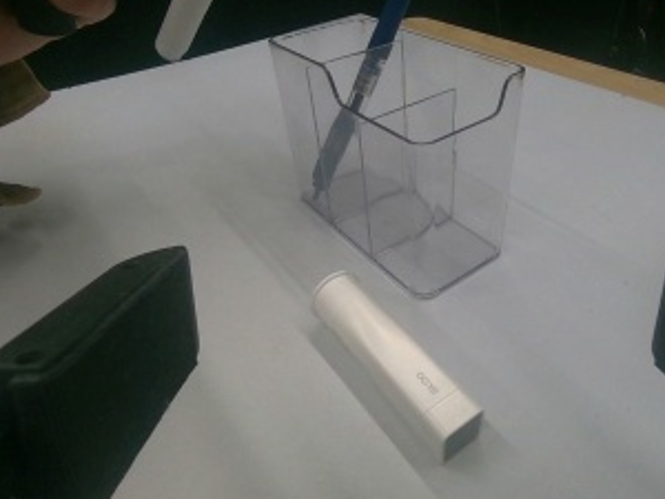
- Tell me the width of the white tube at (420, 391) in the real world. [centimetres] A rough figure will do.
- 2 cm
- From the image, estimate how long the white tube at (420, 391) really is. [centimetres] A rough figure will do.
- 9 cm
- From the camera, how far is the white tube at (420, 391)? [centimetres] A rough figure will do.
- 17 cm
